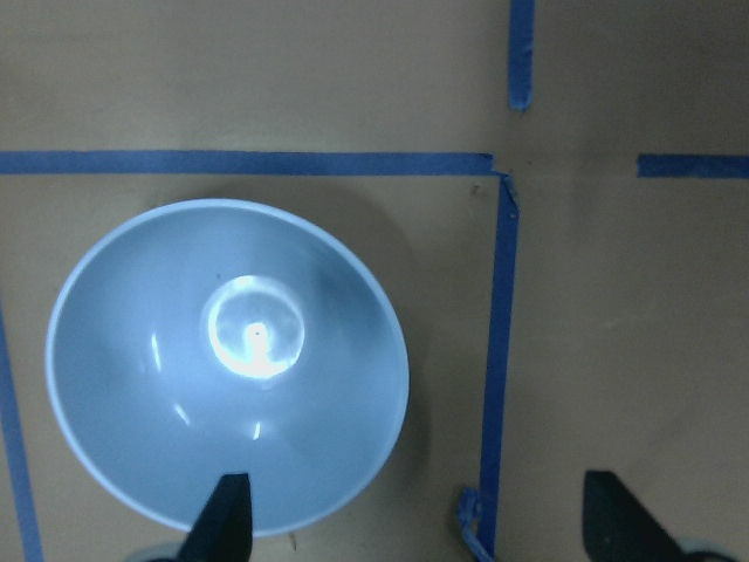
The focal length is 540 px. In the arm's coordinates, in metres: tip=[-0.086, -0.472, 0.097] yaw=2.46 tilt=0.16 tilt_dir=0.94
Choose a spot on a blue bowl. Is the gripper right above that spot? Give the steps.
Blue bowl: at (222, 340)
Where the gripper would land: (409, 401)
Offset right in the picture ≈ -0.084 m
Offset up in the picture ≈ 0.007 m
Picture right, in the arm's axes = (cos(yaw), sin(yaw)) = (cos(2.46), sin(2.46)) = (-0.777, 0.630)
Picture up, in the arm's axes = (-sin(yaw), cos(yaw)) = (-0.630, -0.777)
Move = offset right * picture right + offset up * picture up = -0.084 * (-0.777, 0.630) + 0.007 * (-0.630, -0.777) = (0.061, -0.058) m
Target = tip + move = (-0.086, -0.472) + (0.061, -0.058) = (-0.025, -0.530) m
Distance to move = sqrt(0.061^2 + (-0.058)^2) = 0.084 m
Lined up (within 0.02 m)? 0.084 >= 0.02, so no
